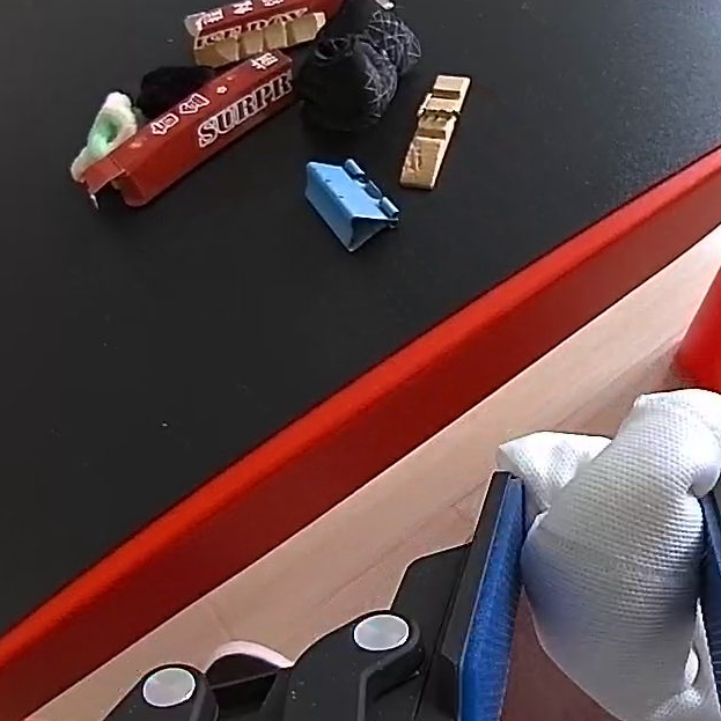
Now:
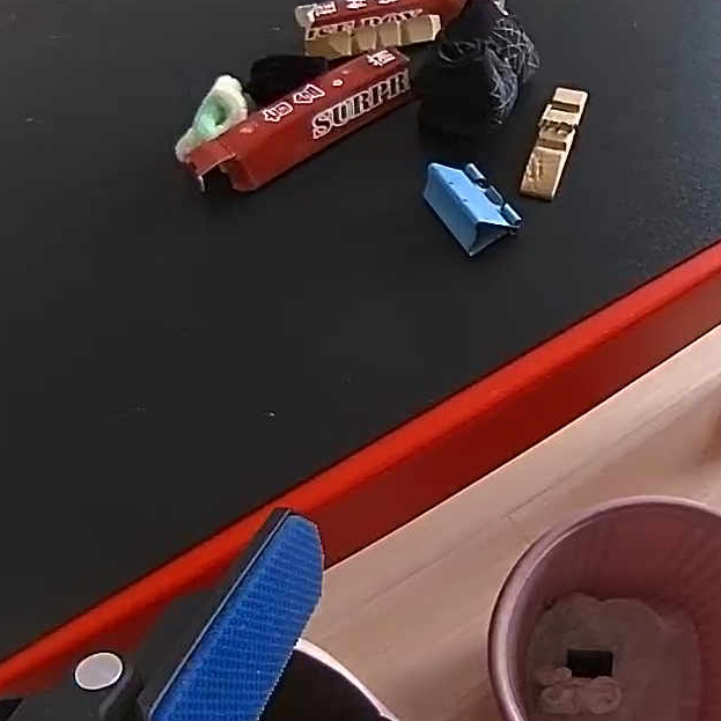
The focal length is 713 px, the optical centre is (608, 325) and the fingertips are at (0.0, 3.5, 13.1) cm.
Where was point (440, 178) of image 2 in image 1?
[318, 177]
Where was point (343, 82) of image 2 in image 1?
[227, 89]
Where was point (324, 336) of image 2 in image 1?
[215, 342]
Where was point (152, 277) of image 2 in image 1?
[56, 297]
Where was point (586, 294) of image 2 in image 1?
[466, 281]
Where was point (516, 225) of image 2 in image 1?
[394, 218]
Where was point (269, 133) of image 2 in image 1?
[157, 146]
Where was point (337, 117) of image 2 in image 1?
[222, 124]
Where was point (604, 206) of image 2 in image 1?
[487, 191]
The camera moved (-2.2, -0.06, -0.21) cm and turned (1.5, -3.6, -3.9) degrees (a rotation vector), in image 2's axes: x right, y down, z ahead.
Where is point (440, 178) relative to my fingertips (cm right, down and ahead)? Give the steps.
Same point in image 1: (318, 177)
Lens distortion: too large to triangulate
Estimated depth ≈ 22.7 cm
Right of the camera ≈ -5.5 cm
Down from the camera ≈ -4.8 cm
From the fingertips = (right, down, depth) - fingertips = (-5.5, -4.8, 22.7) - (0.0, 3.5, 13.1) = (-5.5, -8.3, 9.6) cm
If I closed now, would that point be between the fingertips? no
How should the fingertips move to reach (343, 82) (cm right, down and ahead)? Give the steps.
Same point in image 1: (227, 89)
Lens distortion: too large to triangulate
Estimated depth ≈ 24.7 cm
Right of the camera ≈ -10.1 cm
Down from the camera ≈ -9.2 cm
From the fingertips = (right, down, depth) - fingertips = (-10.1, -9.2, 24.7) - (0.0, 3.5, 13.1) = (-10.1, -12.7, 11.6) cm
If I closed now, would that point be between the fingertips? no
